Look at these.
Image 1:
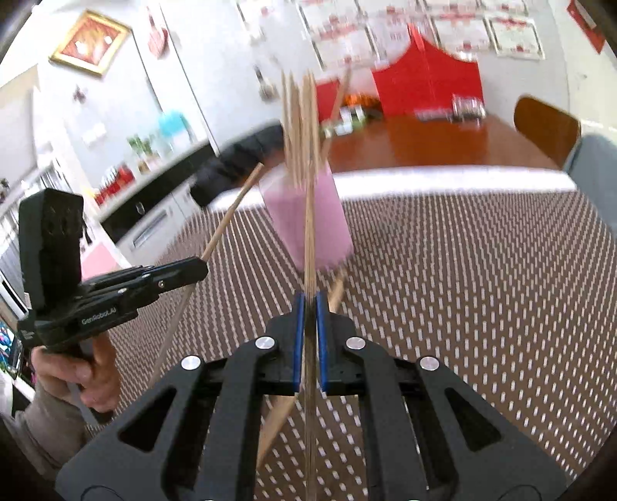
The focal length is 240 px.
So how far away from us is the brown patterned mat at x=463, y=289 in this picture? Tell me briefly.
I'd say 7.4 inches.
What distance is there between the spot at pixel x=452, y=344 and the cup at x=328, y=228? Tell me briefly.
It's about 6.7 inches.
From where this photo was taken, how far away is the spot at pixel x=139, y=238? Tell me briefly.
Estimated at 37.6 inches.
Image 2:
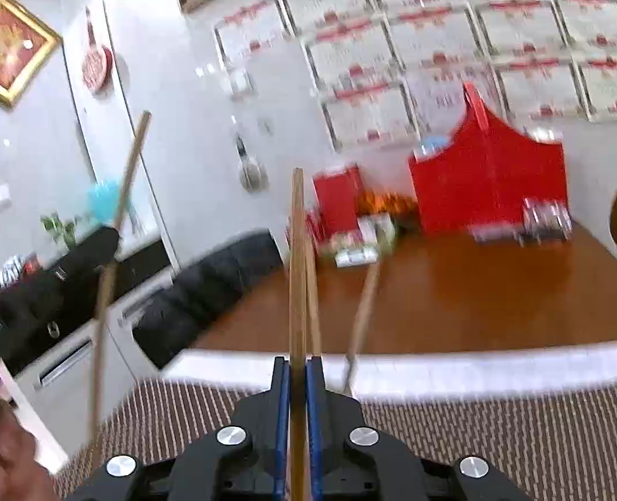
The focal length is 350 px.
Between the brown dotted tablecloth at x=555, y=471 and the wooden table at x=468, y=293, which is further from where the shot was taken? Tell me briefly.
The wooden table sits farther back.
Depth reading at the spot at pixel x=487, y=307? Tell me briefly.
It's roughly 19.5 inches from the lens.
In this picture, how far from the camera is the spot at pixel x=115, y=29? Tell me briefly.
Looks like 45.9 inches.
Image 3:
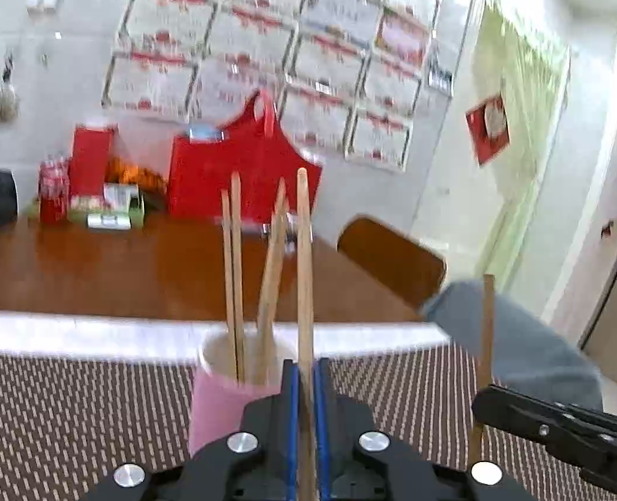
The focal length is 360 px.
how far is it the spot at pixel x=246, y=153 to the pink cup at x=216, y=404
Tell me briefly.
Approximately 30.0 inches.
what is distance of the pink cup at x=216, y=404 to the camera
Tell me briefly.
About 8.7 inches from the camera.
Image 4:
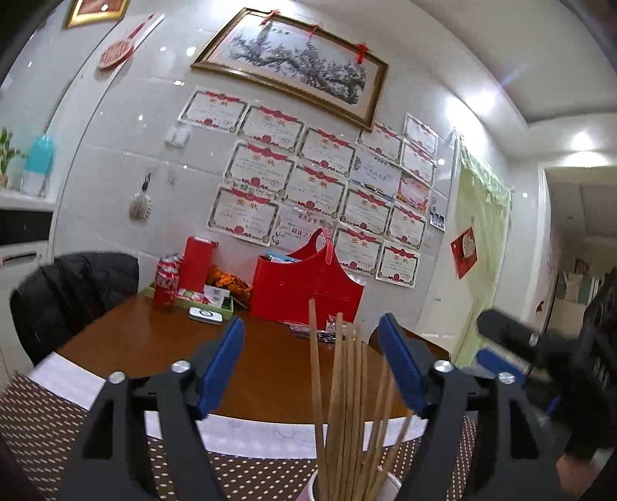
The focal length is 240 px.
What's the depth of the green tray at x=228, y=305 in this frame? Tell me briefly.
The green tray at x=228, y=305 sits about 28.0 inches away.
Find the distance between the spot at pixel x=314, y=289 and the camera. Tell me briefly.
Depth: 32.9 inches.
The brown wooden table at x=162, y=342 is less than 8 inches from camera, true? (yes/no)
no
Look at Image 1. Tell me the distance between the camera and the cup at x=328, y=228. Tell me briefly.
10.1 inches.
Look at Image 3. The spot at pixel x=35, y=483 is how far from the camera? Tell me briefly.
Roughly 6.7 inches from the viewpoint.
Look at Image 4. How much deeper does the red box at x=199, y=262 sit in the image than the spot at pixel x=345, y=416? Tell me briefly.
That's about 23.7 inches.
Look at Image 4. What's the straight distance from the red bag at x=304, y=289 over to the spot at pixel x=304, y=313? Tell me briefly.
About 3.4 inches, straight-line.
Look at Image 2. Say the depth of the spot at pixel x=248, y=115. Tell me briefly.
Estimated at 44.8 inches.
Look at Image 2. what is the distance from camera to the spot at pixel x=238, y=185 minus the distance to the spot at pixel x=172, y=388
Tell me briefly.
The spot at pixel x=238, y=185 sits 29.7 inches further back.
